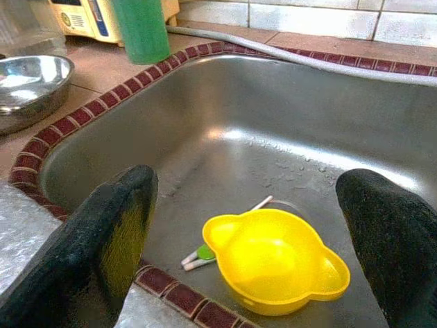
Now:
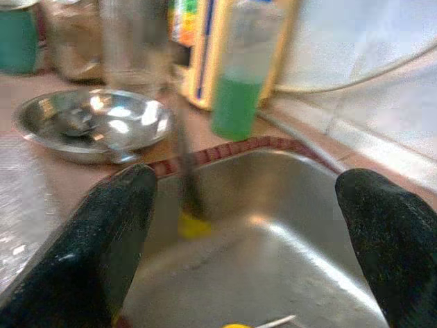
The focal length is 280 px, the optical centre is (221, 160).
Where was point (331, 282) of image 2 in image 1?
[298, 158]
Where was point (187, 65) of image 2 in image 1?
[78, 2]
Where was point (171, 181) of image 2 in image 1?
[104, 120]
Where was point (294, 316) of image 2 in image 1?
[271, 196]
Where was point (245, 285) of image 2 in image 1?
[221, 190]
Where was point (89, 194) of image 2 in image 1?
on the gripper
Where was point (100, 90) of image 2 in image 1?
out of view
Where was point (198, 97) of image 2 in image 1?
[104, 33]
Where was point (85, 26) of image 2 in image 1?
out of view
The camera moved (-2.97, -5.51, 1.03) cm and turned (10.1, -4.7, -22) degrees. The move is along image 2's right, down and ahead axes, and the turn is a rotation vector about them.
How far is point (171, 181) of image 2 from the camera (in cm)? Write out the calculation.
In image 1: (104, 120)
Lens distortion: small
Without the rotation = (104, 120) rotated by (-10.1, 4.7, 22) degrees = (145, 134)
Shift in y = 134 - 181 = -47 px
Pixels from centre = 134 - 160 = -26 px
Depth = (focal length * move down - pixels from centre * move ahead) / shift = (280 * (-5.51) - (-26) * 1.03) / (-47) = (-1542.8 - (-26.78)) / (-47) = -1516.02 / (-47) = 32.3 cm
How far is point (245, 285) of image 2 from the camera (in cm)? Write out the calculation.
In image 1: (221, 190)
Lens distortion: small
Without the rotation = (221, 190) rotated by (-10.1, 4.7, 22) degrees = (223, 242)
Shift in y = 242 - 285 = -43 px
Pixels from centre = 242 - 160 = 82 px
Depth = (focal length * move down - pixels from centre * move ahead) / shift = (280 * (-5.51) - 82 * 1.03) / (-43) = (-1542.8 - 84.46) / (-43) = -1627.26 / (-43) = 37.8 cm
